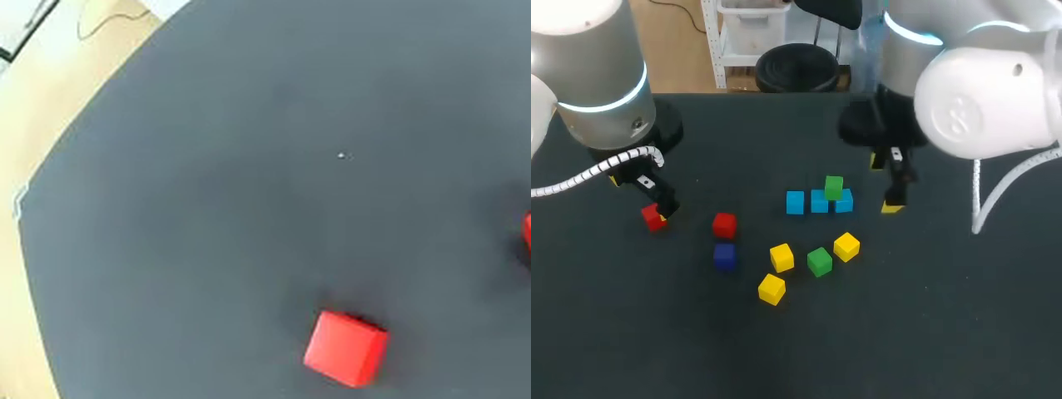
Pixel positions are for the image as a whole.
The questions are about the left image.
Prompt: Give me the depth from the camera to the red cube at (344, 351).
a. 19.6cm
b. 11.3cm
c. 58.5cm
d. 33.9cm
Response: a

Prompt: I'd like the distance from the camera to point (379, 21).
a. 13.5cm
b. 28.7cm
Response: b

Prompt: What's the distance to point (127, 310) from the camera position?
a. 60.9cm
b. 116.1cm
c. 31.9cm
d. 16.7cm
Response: c

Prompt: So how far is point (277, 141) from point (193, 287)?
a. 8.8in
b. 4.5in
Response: b

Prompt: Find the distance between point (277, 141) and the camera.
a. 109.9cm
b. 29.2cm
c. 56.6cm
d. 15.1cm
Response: b

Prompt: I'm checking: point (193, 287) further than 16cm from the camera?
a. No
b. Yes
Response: b

